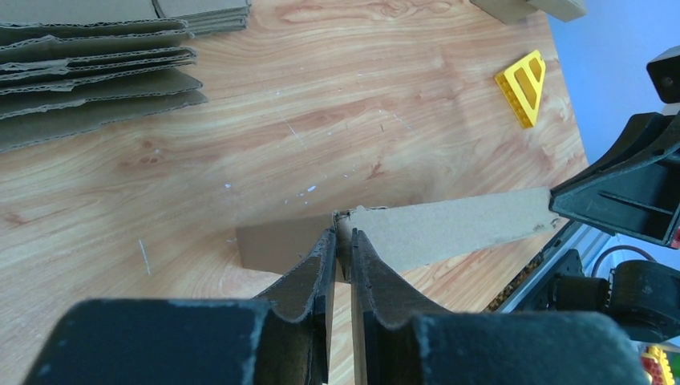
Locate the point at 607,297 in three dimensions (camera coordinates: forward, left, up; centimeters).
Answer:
(43.5, -33.1, -13.0)

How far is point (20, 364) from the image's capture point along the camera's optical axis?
0.18 m

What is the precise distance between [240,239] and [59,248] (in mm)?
103

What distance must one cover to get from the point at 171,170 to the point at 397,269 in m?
0.17

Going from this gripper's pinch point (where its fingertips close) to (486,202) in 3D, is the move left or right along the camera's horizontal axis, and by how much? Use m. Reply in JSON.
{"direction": "right", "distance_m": 0.087}

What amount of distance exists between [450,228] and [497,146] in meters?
0.33

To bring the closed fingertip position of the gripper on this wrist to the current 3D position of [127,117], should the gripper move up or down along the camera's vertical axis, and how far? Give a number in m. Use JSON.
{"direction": "up", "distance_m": 0.058}

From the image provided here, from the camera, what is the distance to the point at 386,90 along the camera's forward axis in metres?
0.36

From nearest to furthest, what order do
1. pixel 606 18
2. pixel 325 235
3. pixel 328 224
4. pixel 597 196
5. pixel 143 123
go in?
pixel 325 235
pixel 328 224
pixel 143 123
pixel 597 196
pixel 606 18

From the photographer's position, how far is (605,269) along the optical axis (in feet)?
2.05

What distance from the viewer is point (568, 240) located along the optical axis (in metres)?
0.56

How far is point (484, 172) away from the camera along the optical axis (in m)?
0.44

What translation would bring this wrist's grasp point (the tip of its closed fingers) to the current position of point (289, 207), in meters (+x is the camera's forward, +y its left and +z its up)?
(0.130, 0.044, 0.008)

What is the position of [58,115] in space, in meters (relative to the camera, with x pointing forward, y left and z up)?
(0.160, 0.135, 0.038)

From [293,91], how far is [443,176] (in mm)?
197

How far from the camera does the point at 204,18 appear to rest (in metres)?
0.22

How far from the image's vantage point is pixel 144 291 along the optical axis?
0.21 m

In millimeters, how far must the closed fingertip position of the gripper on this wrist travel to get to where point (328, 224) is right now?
14

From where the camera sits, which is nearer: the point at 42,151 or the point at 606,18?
the point at 42,151

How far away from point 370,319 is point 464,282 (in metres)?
0.37

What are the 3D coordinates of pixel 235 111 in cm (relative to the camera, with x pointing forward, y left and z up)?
(26.2, 8.4, 6.4)

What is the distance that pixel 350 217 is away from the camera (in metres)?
0.15

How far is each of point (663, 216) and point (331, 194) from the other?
25.0 centimetres

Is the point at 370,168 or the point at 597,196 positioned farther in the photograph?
the point at 370,168

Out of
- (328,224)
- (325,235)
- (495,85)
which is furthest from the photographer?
(495,85)

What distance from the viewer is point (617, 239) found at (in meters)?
0.68

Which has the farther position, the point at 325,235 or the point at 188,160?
the point at 188,160
